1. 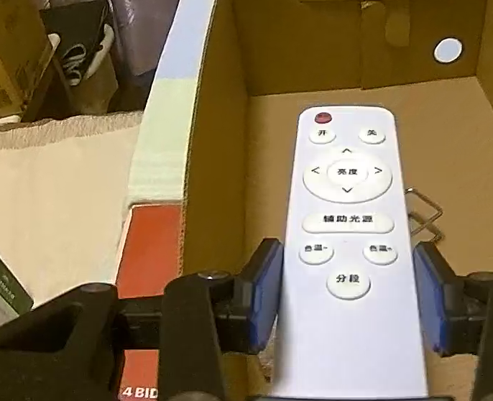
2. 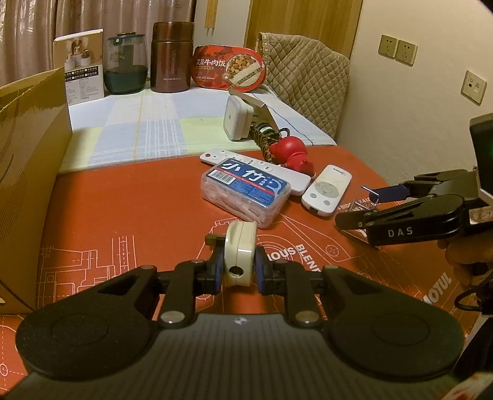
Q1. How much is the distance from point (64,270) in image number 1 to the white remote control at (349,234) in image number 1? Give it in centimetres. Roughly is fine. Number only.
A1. 63

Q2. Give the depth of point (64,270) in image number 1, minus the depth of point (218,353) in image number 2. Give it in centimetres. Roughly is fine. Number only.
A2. 66

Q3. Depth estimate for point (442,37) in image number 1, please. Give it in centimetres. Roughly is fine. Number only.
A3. 40

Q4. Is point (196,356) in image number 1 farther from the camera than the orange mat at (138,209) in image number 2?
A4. No

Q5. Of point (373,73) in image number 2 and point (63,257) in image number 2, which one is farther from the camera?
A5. point (373,73) in image number 2

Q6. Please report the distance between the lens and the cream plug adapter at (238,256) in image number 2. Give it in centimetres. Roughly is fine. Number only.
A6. 13

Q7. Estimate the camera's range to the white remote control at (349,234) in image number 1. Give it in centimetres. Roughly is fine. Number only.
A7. 15

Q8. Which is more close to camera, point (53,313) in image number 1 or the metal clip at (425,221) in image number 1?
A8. point (53,313) in image number 1

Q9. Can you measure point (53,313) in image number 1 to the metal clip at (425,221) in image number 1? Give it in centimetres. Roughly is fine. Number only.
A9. 30

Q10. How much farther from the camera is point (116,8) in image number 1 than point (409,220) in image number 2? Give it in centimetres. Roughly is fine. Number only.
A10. 152

